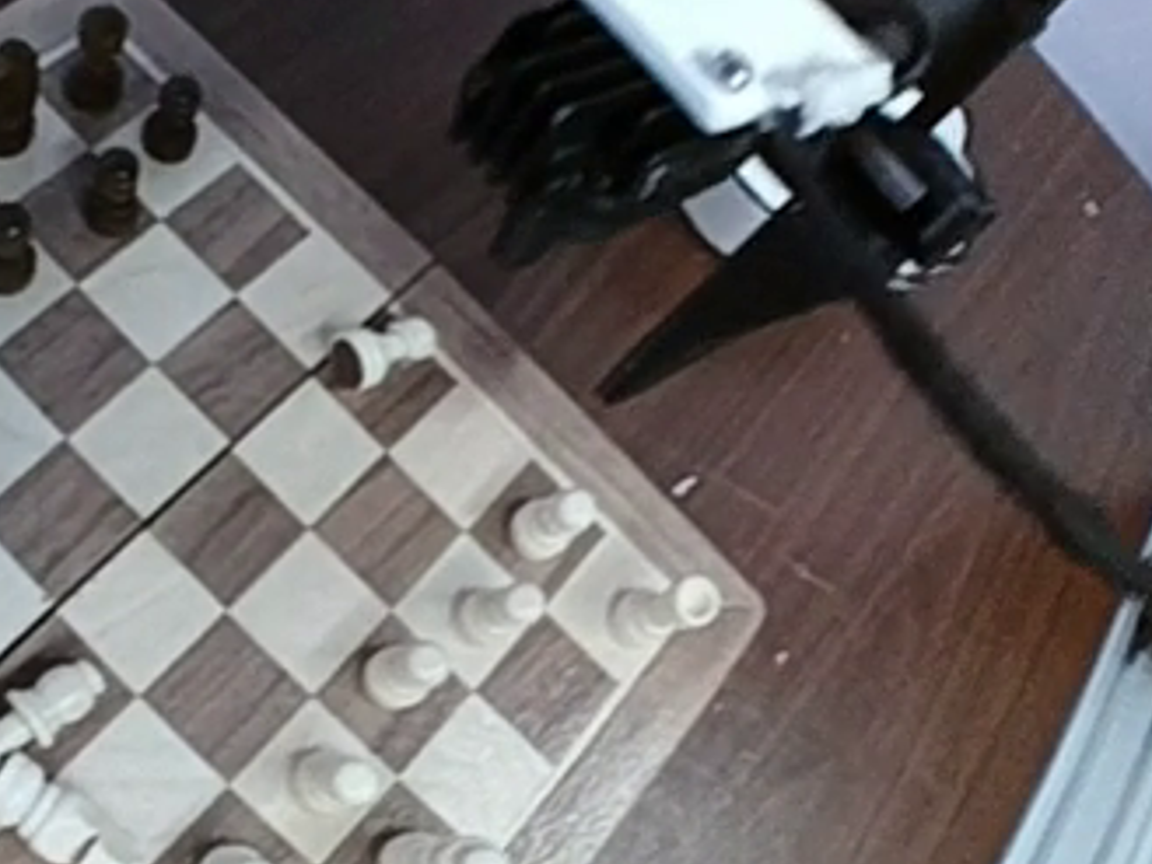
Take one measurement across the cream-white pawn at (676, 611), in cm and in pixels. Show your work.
True span ≈ 3.1 cm
Edge pixels: (611, 626), (724, 601)
Span in pixels = √((724 − 611)² + (626 − 601)²) = 116 px
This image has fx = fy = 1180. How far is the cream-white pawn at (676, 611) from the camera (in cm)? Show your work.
Distance from the camera = focal length × true span / span in pixels = 1180 × 3.1 / 116 = 31.5 cm
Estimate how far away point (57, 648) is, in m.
0.26
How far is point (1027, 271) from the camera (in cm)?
47.7
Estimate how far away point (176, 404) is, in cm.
29.6
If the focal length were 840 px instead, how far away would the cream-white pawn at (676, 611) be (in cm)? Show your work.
Distance from the camera = focal length × true span / span in pixels = 840 × 3.1 / 116 = 22.4 cm
